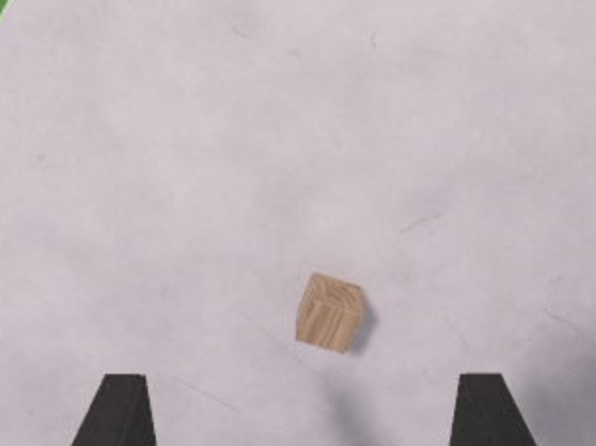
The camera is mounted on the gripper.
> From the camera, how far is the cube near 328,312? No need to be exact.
About 256 mm.
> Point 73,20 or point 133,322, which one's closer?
Point 73,20.
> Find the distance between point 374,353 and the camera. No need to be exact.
About 294 mm.
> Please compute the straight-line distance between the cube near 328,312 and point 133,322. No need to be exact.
About 100 mm.
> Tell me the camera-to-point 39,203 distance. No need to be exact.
About 263 mm.
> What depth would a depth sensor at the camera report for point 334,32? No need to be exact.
About 224 mm.
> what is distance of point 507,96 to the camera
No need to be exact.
About 232 mm.
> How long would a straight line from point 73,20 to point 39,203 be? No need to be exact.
About 83 mm.
